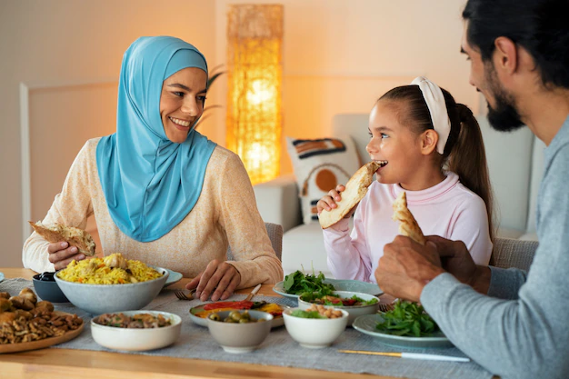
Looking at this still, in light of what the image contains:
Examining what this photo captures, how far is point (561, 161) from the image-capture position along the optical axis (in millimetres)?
1170

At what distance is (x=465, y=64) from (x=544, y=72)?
4210mm

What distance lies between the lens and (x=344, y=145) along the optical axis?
443 cm

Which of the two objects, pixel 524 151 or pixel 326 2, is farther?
pixel 326 2

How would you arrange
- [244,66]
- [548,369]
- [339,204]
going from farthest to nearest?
[244,66], [339,204], [548,369]

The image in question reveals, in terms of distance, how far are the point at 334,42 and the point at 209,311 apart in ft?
14.7

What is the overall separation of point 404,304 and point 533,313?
304 millimetres

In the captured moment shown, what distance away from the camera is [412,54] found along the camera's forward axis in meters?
5.49

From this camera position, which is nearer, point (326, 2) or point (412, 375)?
point (412, 375)

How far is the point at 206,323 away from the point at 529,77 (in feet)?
2.56

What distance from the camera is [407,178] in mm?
2127

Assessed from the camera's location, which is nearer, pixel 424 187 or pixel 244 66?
pixel 424 187

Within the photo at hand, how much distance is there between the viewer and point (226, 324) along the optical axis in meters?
1.22

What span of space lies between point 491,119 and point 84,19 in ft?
11.2

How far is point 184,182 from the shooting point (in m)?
2.13

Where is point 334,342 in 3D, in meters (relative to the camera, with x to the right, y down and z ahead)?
(0.09, 0.29, 1.32)

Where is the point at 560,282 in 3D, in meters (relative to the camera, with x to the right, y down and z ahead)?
(0.44, 0.15, 1.11)

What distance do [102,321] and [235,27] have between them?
4.21 meters

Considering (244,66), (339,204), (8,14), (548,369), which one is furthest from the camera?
(244,66)

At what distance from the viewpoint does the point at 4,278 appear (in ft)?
6.14

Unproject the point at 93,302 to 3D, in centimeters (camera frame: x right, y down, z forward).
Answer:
(-40, 23, 144)

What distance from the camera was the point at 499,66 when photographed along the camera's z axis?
1.32 m

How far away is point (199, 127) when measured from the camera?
584 centimetres
